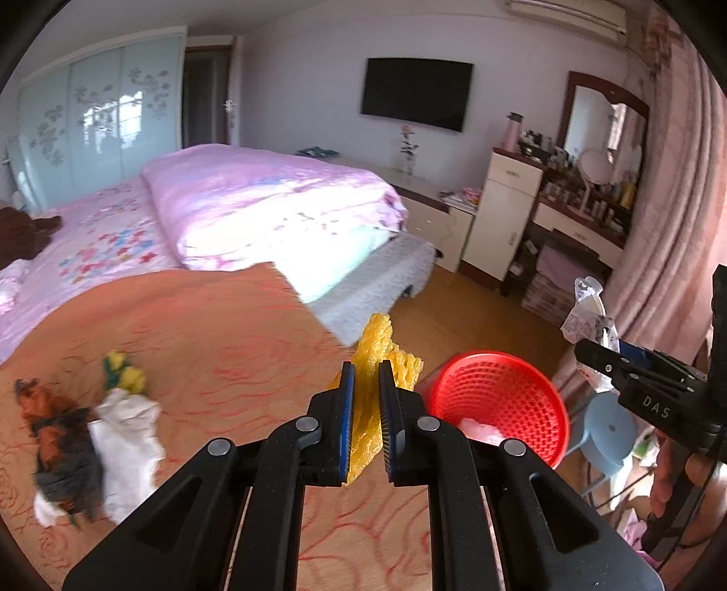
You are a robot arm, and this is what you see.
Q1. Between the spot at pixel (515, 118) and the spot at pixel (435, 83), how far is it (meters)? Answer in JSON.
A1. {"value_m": 0.736}

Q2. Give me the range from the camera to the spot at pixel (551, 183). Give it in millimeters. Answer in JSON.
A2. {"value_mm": 1184}

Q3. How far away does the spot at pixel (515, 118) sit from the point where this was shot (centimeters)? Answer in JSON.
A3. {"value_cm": 106.6}

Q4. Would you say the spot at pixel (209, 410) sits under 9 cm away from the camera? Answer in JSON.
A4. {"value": false}

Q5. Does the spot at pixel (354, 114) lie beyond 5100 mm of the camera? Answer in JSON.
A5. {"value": false}

